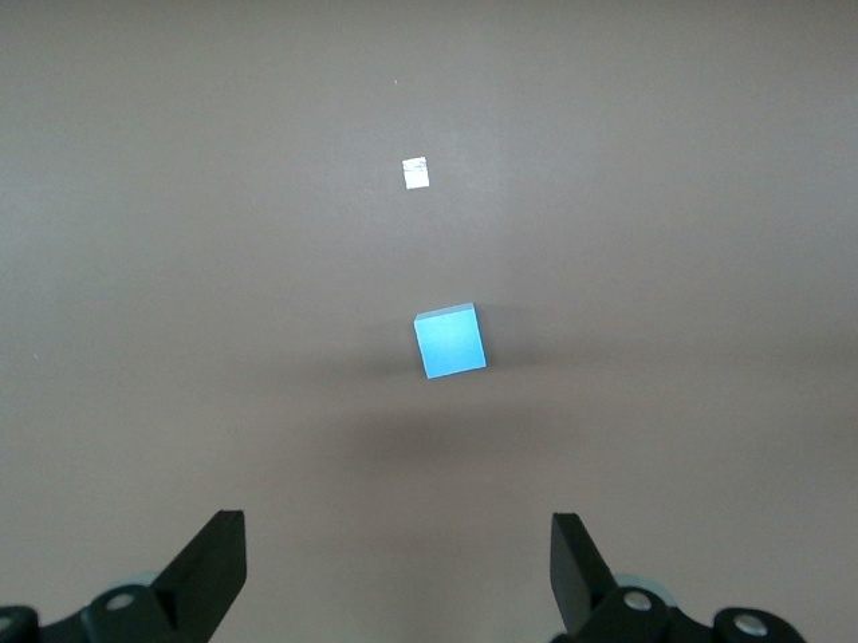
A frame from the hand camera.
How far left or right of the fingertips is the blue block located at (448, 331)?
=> Right by 25 mm
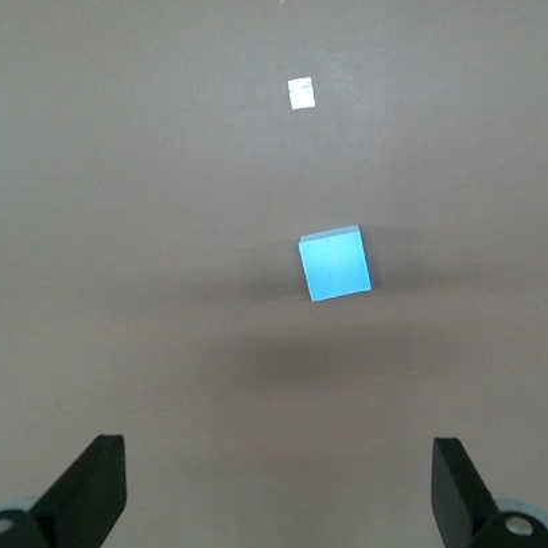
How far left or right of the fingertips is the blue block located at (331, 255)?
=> Right by 28 mm
